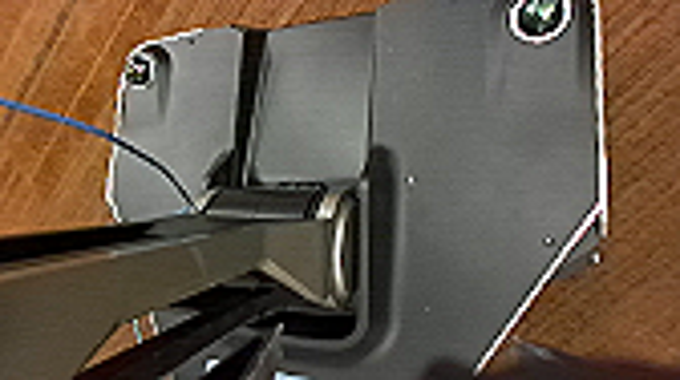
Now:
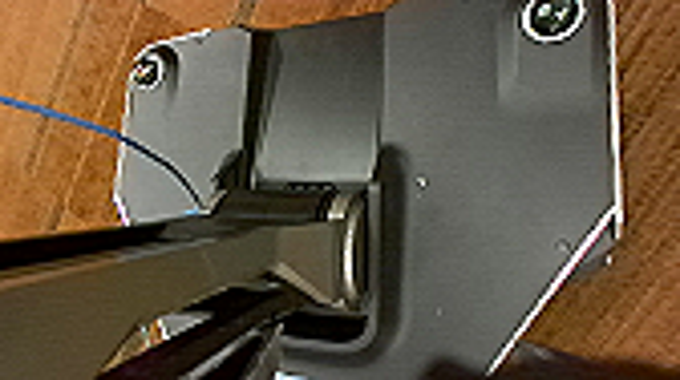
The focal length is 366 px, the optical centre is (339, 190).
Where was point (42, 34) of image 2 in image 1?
out of view
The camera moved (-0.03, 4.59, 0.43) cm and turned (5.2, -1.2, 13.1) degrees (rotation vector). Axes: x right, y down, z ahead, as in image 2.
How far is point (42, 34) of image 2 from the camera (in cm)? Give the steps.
Same point in image 1: out of view, so can't triangulate
Depth by eye ≈ 104.9 cm
